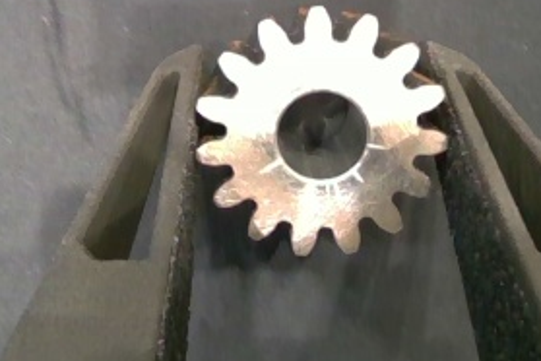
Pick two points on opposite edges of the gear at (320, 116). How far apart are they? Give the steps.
Real span ~ 3.6 cm
Edges: (316, 8), (325, 227)
Span in the image = sqrt((325 - 316)**2 + (227 - 8)**2) = 219 px
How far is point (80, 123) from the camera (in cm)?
12.8
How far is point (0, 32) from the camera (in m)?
0.12
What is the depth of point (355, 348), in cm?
13.6
